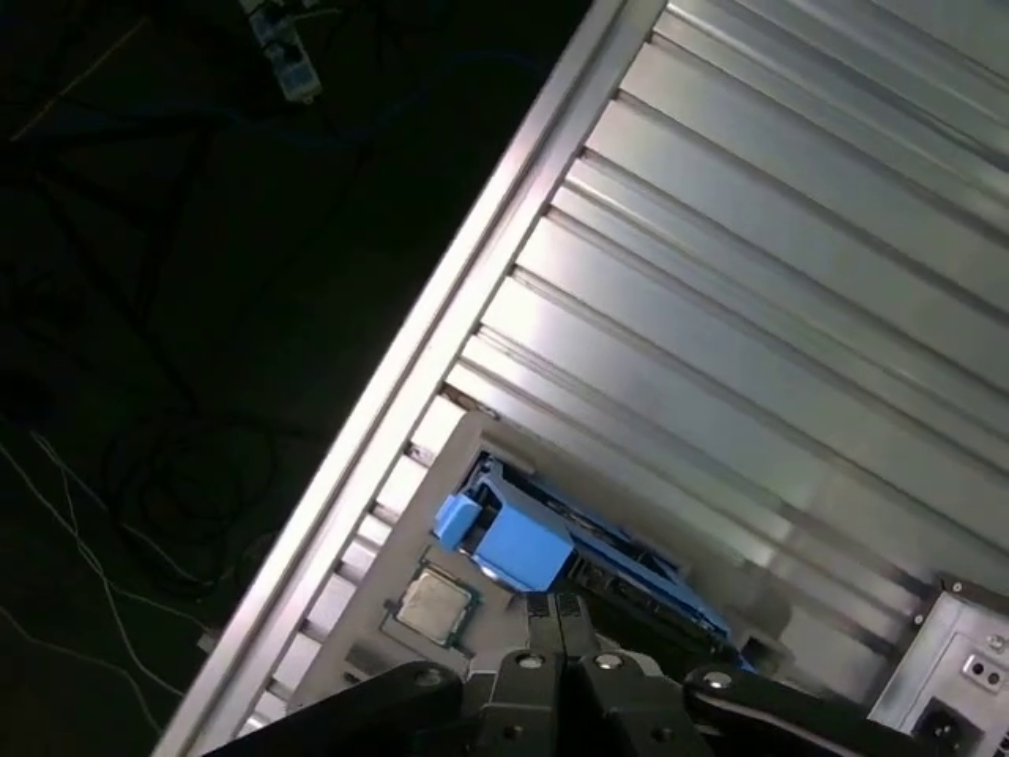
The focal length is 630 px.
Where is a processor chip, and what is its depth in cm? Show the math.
Pixel: (435, 603)
Edges: (407, 589), (462, 622)
Size in the image = sqrt((462 - 407)^2 + (622 - 589)^2) = 64 px
Real size ≈ 3.5 cm
Depth = focal length * real size / size in the image = 630 * 3.5 / 64 = 34.5 cm
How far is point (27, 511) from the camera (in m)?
1.210
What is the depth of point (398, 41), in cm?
121.8
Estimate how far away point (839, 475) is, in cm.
35.9
